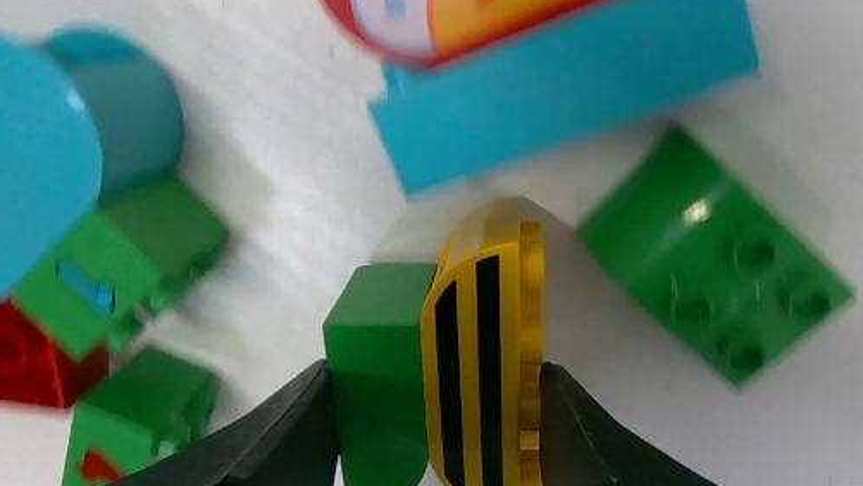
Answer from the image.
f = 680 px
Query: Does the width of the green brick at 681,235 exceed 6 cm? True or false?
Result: false
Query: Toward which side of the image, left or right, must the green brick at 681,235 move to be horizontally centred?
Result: left
